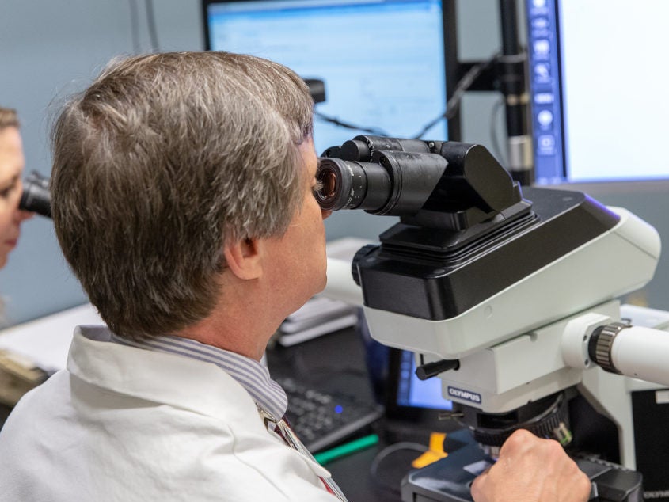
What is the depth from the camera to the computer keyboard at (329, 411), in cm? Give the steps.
Opposite edges: (277, 383), (382, 411)
Actual size across the view ≈ 18.4 cm
Size in pixels = √((382 - 277)² + (411 - 383)²) = 109 px
Focal length ≈ 890 px
Distance = focal length × actual size / size in pixels = 890 × 18.4 / 109 = 150.2 cm
